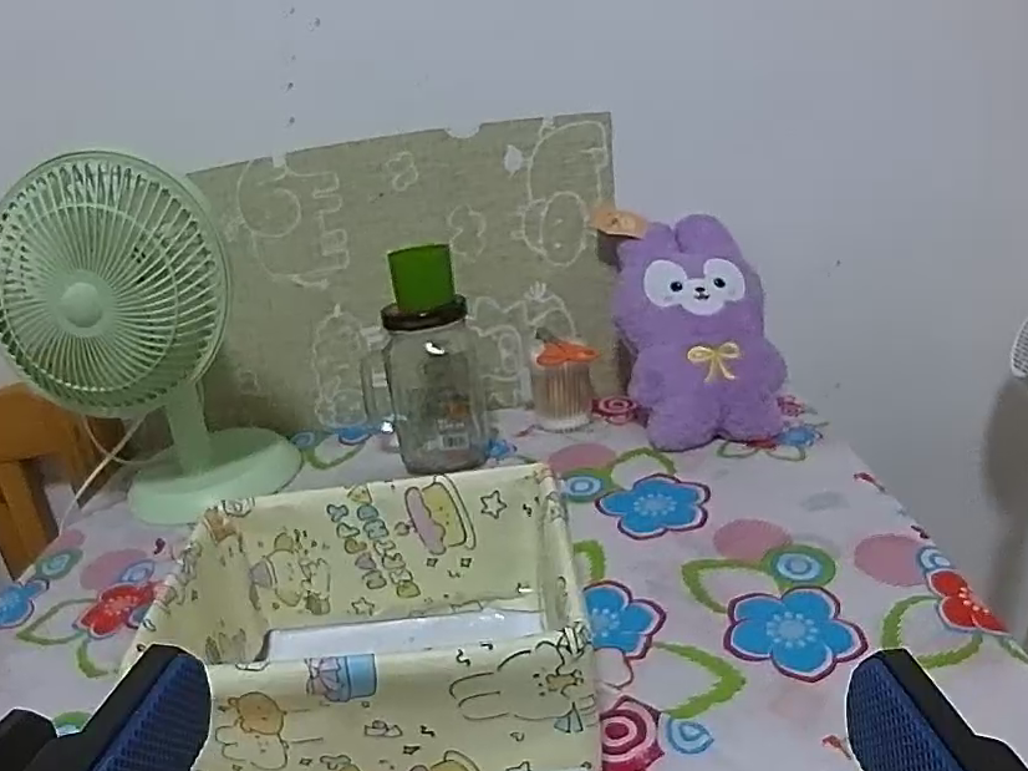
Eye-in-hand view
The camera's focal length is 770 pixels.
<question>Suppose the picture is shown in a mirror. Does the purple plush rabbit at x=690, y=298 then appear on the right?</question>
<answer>no</answer>
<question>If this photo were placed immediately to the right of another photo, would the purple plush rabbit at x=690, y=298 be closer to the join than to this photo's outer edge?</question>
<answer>no</answer>
